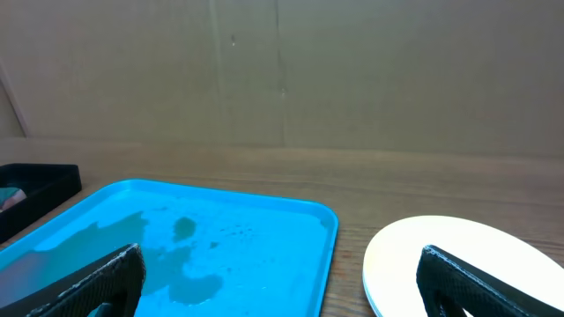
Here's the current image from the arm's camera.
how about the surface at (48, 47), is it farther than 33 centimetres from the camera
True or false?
true
